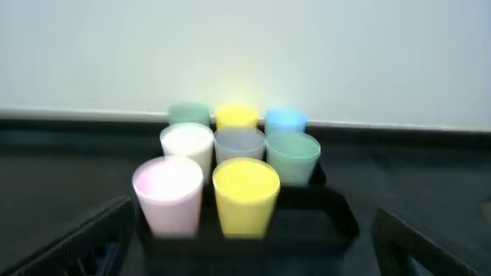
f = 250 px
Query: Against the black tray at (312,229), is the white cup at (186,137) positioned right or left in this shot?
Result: left
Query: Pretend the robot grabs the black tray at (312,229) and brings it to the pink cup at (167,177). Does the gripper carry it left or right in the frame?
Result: left
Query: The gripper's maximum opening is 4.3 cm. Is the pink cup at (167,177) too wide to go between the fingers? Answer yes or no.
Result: yes
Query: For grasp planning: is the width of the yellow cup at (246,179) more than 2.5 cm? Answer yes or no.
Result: yes
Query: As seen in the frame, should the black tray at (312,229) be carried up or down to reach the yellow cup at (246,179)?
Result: up
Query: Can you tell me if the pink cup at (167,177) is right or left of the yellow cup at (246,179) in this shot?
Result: left
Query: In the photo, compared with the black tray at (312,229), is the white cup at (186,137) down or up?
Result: up
